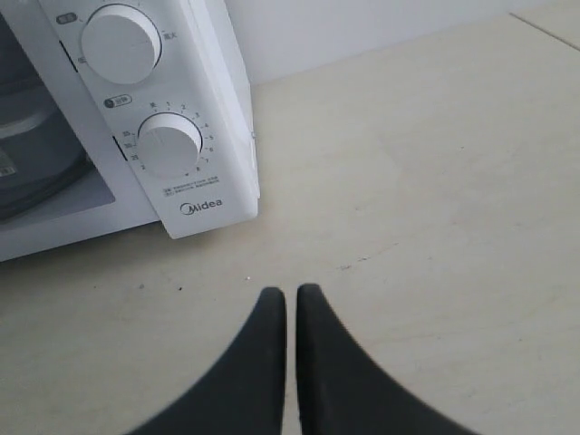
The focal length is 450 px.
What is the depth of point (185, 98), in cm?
31.2
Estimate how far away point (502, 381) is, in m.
0.248
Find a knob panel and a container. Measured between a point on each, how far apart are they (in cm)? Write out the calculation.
Knob panel: pixel (168, 143), depth ≈ 31.8 cm
Container: pixel (28, 154), depth ≈ 43.4 cm
Gap across the image ≈ 16.5 cm
Depth gap = 43.4 − 31.8 = 11.6 cm
Total distance = √(gap across the image² + depth gap²) = √(16.5² + 11.6²) = 20.2 cm
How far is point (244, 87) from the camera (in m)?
0.516
